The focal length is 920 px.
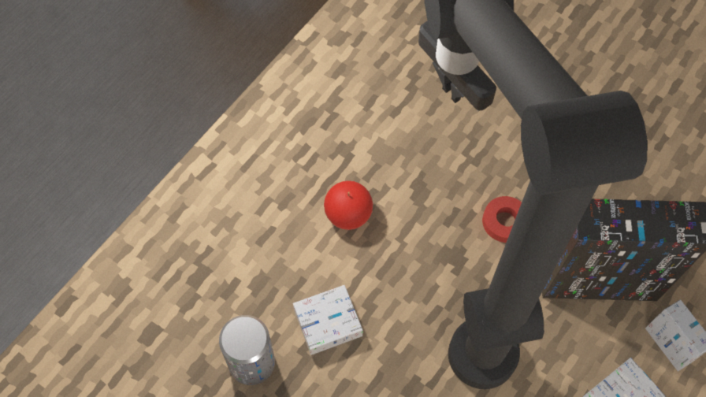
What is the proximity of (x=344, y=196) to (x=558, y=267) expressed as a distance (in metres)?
0.320

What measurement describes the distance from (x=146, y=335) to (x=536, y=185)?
2.418 feet

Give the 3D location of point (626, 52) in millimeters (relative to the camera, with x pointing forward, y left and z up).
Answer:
(1542, -457, 244)

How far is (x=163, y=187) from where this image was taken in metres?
1.424

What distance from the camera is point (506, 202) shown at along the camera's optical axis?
140.1cm

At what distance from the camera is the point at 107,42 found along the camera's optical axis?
247.7 cm

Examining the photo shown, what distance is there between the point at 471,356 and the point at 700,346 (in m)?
0.305

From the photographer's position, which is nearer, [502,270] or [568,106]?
[568,106]

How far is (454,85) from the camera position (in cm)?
116.8

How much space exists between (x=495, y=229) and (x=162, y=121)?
1242 millimetres

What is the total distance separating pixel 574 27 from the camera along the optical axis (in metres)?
1.563

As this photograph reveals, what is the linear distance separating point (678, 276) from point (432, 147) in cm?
42.0

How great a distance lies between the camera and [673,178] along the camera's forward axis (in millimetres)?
1444

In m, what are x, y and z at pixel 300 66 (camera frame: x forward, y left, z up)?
(1.521, 0.086, 0.217)

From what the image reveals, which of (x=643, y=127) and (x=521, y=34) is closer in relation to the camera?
(x=643, y=127)

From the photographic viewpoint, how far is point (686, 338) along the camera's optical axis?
1244 millimetres

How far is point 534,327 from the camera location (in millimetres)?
1121

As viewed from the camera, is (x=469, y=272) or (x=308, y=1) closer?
(x=469, y=272)

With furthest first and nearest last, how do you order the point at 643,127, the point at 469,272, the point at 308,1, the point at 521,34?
the point at 308,1 > the point at 469,272 > the point at 521,34 > the point at 643,127

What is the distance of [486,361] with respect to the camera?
4.075ft

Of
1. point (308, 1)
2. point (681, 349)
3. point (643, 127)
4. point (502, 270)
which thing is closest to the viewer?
point (643, 127)

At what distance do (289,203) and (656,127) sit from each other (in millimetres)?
601

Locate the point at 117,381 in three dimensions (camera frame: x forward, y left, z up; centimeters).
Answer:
(129.6, 33.0, -25.7)
